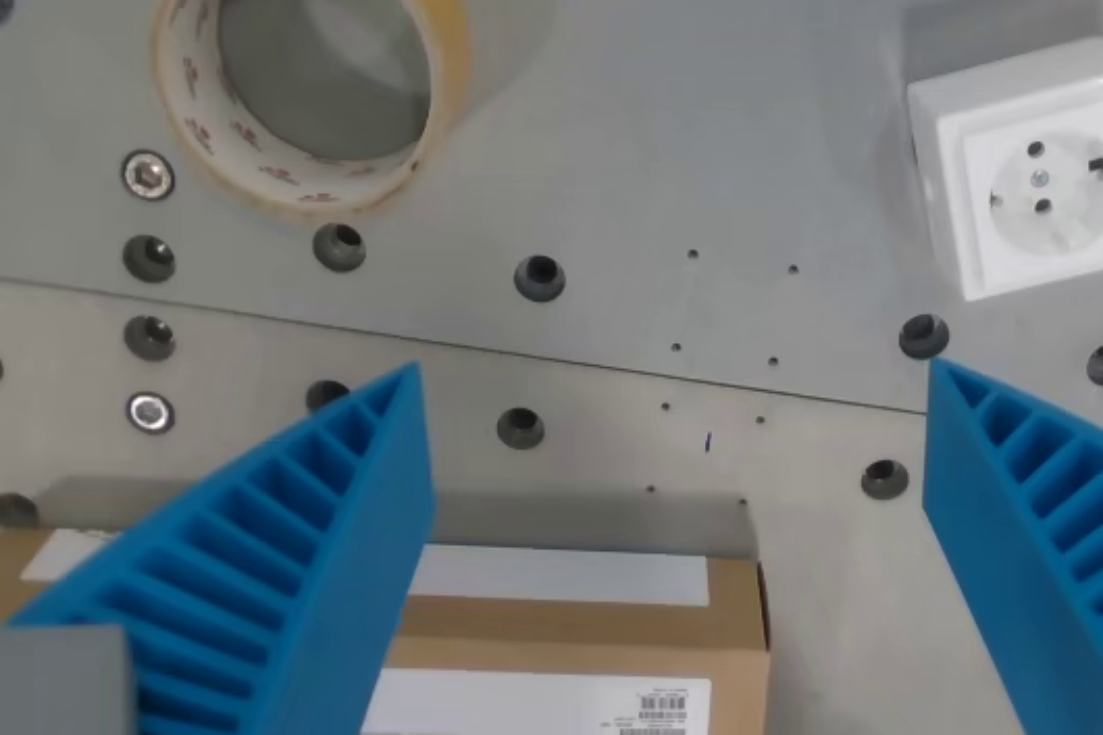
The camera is 42.0 cm above the work surface.
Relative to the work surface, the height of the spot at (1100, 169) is 3.8 cm.
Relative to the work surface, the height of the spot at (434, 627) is 5.5 cm.
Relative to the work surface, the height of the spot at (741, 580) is 2.0 cm.
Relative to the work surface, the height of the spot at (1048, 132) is 3.4 cm.
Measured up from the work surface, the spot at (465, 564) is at 1.7 cm.
